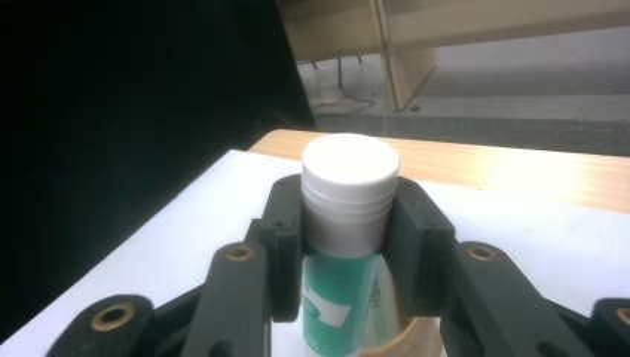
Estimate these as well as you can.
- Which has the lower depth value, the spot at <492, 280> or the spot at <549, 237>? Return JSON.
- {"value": "spot at <492, 280>"}
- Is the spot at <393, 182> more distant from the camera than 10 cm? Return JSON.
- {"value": false}
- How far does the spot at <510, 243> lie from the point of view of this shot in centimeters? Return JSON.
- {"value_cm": 26.0}
